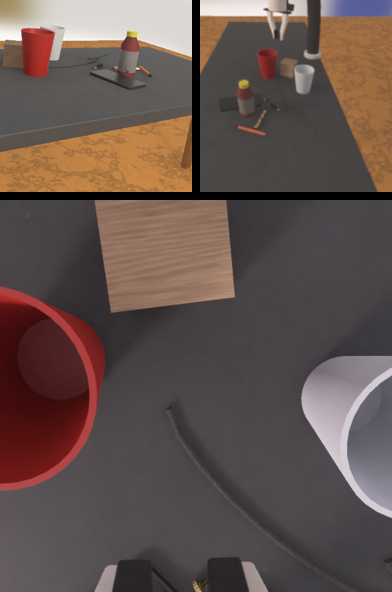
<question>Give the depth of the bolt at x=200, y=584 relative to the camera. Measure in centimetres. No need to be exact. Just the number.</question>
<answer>31</answer>
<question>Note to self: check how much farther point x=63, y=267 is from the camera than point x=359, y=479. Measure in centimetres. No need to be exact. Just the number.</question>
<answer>4</answer>
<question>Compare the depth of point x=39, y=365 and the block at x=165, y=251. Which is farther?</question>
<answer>point x=39, y=365</answer>
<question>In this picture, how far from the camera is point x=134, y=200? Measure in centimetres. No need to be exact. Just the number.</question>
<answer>20</answer>
